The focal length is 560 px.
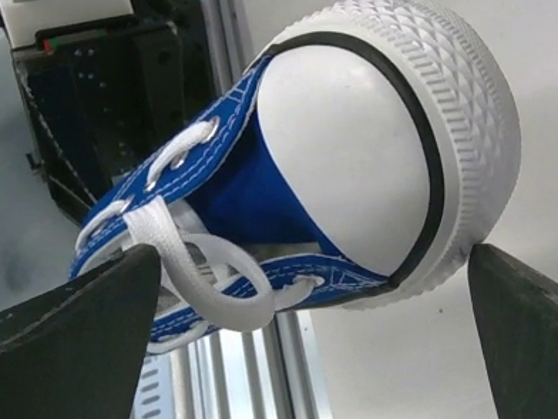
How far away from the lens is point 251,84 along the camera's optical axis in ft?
0.512

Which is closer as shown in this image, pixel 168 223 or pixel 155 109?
pixel 168 223

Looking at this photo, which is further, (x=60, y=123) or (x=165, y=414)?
(x=165, y=414)

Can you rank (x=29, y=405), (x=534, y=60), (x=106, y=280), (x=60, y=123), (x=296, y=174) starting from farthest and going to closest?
(x=534, y=60) > (x=60, y=123) > (x=296, y=174) > (x=106, y=280) > (x=29, y=405)

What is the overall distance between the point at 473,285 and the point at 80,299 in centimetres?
9.6

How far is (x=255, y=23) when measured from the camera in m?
0.585

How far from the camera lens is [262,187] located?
15.4 centimetres

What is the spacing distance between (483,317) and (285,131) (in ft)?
0.223

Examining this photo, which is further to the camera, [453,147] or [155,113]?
[155,113]

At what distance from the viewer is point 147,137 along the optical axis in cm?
30.4

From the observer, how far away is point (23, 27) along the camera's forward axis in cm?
25.9

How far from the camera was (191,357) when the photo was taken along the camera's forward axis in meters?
0.466

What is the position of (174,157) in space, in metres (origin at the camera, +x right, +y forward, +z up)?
(-0.032, 0.173, 0.016)

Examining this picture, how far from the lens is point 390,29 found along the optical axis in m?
0.134

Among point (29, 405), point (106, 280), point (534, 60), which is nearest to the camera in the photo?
point (29, 405)

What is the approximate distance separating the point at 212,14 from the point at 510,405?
574mm

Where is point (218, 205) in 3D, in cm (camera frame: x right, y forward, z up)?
(-1.7, 16.5, 0.1)

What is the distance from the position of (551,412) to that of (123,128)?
0.249 metres

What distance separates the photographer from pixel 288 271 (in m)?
0.154

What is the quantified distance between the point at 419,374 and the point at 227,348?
0.158 meters

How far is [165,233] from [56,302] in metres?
0.051

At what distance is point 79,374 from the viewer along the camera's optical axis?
104 mm

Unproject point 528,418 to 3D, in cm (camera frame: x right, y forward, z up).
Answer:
(4.9, 10.6, -4.1)
